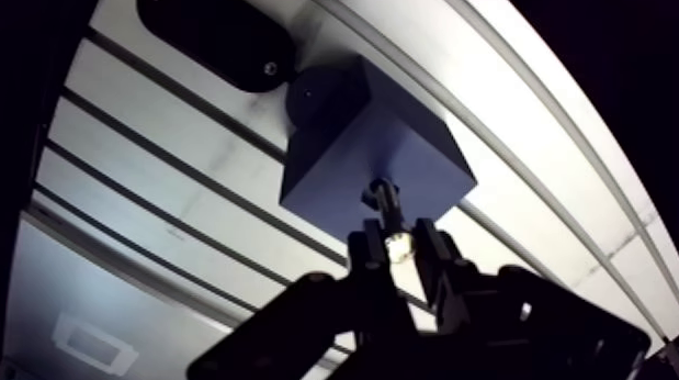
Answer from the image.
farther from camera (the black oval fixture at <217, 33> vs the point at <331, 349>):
The point at <331, 349>.
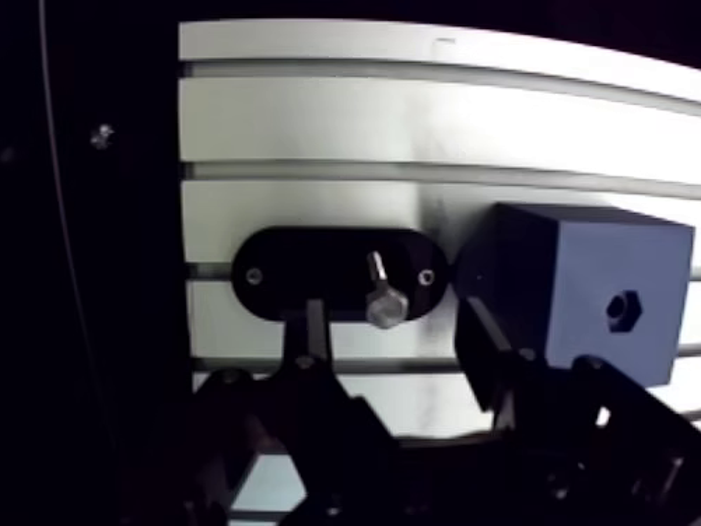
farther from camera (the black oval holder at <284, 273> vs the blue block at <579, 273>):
The black oval holder.
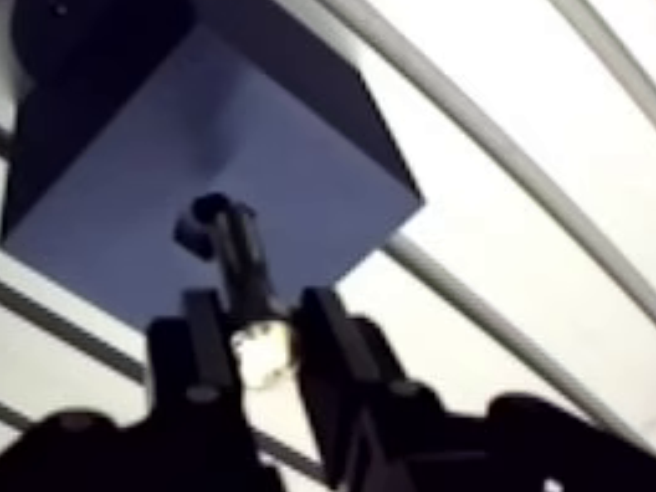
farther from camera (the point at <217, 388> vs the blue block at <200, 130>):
The blue block at <200, 130>.
